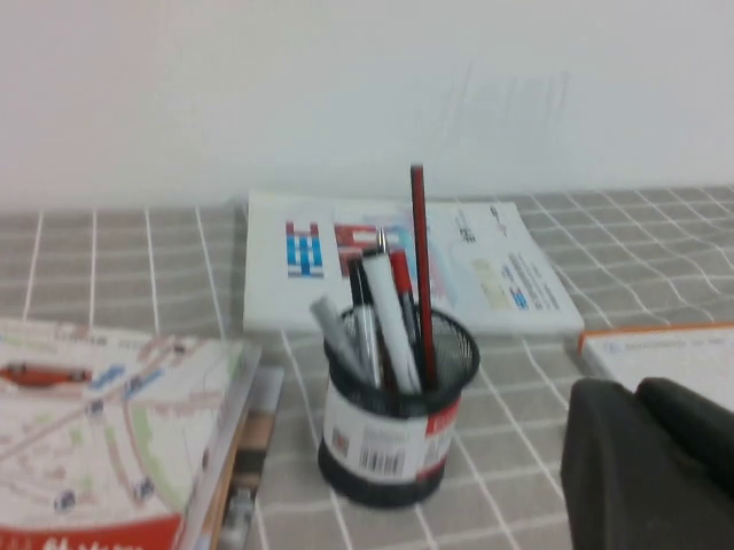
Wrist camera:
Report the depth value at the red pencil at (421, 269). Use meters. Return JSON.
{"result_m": 0.407}
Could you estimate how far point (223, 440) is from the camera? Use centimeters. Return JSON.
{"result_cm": 42.3}
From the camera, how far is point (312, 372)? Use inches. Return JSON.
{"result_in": 19.9}
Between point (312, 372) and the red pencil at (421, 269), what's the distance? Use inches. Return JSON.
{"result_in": 5.5}
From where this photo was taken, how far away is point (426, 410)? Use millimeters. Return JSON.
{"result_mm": 374}
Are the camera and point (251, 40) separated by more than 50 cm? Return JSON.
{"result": true}
